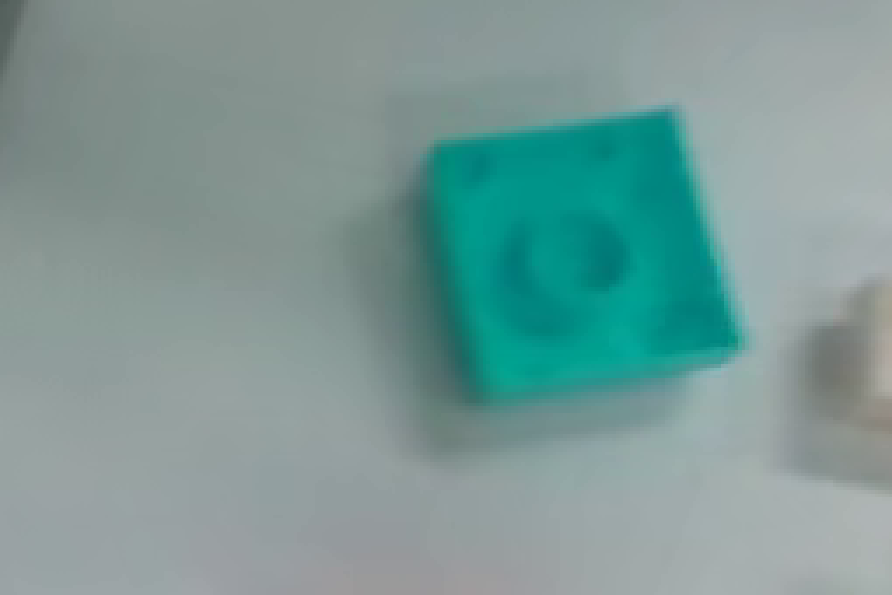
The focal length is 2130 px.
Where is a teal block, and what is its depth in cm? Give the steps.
Pixel: (575, 260)
Endpoints: (438, 277), (708, 234)
Size in pixels = sqrt((708 - 438)**2 + (277 - 234)**2) = 273 px
Physical size ~ 3.3 cm
Depth = focal length * physical size / size in pixels = 2130 * 3.3 / 273 = 25.7 cm
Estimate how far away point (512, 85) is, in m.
0.274
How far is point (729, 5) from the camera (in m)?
0.280
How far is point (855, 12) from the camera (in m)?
0.280
